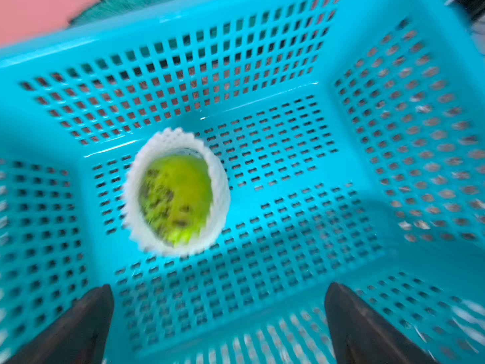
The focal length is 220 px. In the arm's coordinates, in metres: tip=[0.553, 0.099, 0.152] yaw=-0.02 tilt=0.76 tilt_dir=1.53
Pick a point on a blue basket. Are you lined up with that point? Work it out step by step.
Blue basket: pixel (323, 71)
Going straight down, the gripper lands at: (213, 269)
Offset right in the image ≈ 0.118 m
Offset up in the image ≈ 0.190 m
Image right, in the arm's axes = (cos(yaw), sin(yaw)) = (cos(-0.02), sin(-0.02)) = (1.000, -0.020)
Image up, in the arm's axes = (-sin(yaw), cos(yaw)) = (0.020, 1.000)
Move = offset right × image right + offset up × image up = 0.118 × (1.000, -0.020) + 0.190 × (0.020, 1.000) = (0.122, 0.188) m
New position = tip + move = (0.553, 0.099) + (0.122, 0.188) = (0.675, 0.287) m
Length of the move = √(0.122² + 0.188²) = 0.224 m
Lined up (within 0.02 m)? 0.224 ≥ 0.02, so no
